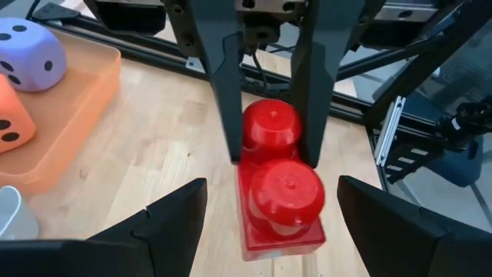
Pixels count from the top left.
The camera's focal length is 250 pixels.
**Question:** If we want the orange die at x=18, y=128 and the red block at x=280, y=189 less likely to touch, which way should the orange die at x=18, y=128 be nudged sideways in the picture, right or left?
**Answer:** left

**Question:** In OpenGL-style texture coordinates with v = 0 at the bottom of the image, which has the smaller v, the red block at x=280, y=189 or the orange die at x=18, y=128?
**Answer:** the red block

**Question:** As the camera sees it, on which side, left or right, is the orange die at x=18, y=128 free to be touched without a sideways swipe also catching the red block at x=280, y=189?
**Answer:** left

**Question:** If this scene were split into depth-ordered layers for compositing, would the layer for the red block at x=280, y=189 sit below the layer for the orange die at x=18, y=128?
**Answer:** no

